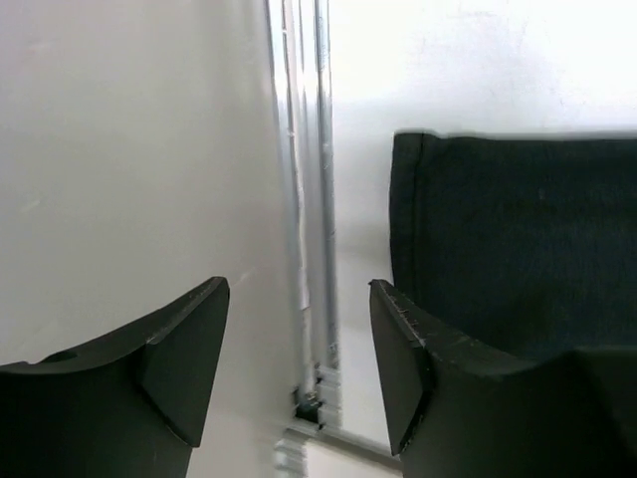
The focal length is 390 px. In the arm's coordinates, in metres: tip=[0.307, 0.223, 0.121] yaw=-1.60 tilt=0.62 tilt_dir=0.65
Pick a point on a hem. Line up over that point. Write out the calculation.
Hem: at (404, 209)
Going straight down, the gripper lands at: (377, 204)
Error right in the picture: about 0.018 m
Error up in the picture: about 0.001 m
Picture right, in the arm's axes = (cos(yaw), sin(yaw)) = (cos(-1.60), sin(-1.60)) = (-0.029, -1.000)
Picture up, in the arm's axes = (-sin(yaw), cos(yaw)) = (1.000, -0.029)
Move = error right * picture right + error up * picture up = 0.018 * (-0.029, -1.000) + 0.001 * (1.000, -0.029) = (0.000, -0.018) m
Target = tip + move = (0.307, 0.223) + (0.000, -0.018) = (0.307, 0.205) m
Length of the move = sqrt(0.000^2 + (-0.018)^2) = 0.018 m
Lined up before the move (within 0.02 m)? 0.018 < 0.02, so yes
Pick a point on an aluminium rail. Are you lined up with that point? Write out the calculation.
Aluminium rail: at (309, 199)
Going straight down, the gripper lands at: (377, 204)
Error right in the picture: about -0.058 m
Error up in the picture: about -0.012 m
Picture right, in the arm's axes = (cos(yaw), sin(yaw)) = (cos(-1.60), sin(-1.60)) = (-0.029, -1.000)
Picture up, in the arm's axes = (-sin(yaw), cos(yaw)) = (1.000, -0.029)
Move = error right * picture right + error up * picture up = -0.058 * (-0.029, -1.000) + (-0.012) * (1.000, -0.029) = (-0.010, 0.058) m
Target = tip + move = (0.307, 0.223) + (-0.010, 0.058) = (0.297, 0.281) m
Length of the move = sqrt((-0.010)^2 + 0.058^2) = 0.059 m
Lined up (within 0.02 m)? 0.059 >= 0.02, so no
